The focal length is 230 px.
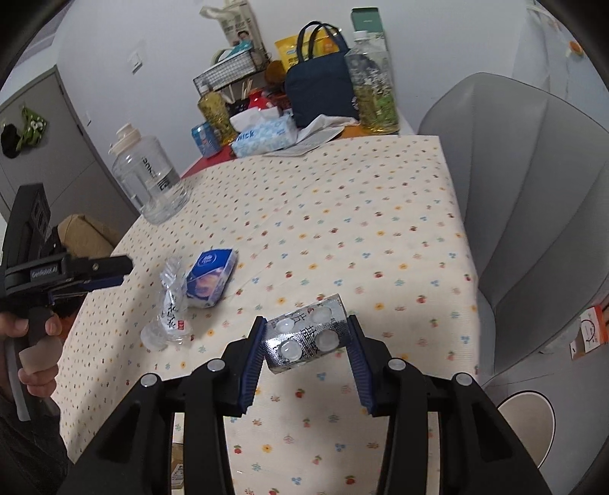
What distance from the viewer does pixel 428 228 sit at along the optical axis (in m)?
0.228

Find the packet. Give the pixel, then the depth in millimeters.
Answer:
(209,276), 246 millimeters

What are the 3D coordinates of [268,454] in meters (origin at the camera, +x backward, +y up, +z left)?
(-0.131, -0.146, 0.027)

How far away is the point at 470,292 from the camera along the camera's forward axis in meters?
0.172

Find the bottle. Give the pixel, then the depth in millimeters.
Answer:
[171, 316], 177 millimeters

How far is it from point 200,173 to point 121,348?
459 mm

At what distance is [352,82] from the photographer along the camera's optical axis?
1.202 ft

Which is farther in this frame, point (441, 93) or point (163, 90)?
point (163, 90)

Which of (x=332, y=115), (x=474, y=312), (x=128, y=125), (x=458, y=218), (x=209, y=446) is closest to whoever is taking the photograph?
(x=209, y=446)

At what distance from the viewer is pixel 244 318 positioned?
0.721 ft

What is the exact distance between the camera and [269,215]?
319 mm

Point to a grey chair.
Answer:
(533, 213)

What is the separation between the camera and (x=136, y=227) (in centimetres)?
47.9

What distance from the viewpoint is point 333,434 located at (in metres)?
0.133

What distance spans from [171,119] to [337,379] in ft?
4.177

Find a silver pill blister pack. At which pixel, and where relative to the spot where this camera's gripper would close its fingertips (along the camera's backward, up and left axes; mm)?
(309,339), offset (20, -1, -1)

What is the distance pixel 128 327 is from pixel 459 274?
0.414 m

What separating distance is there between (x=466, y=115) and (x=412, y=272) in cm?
39.2

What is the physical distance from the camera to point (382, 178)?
1.007 feet

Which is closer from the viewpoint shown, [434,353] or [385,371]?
[385,371]

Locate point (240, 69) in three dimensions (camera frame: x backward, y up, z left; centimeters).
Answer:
(-57.0, 64.3, 21.5)
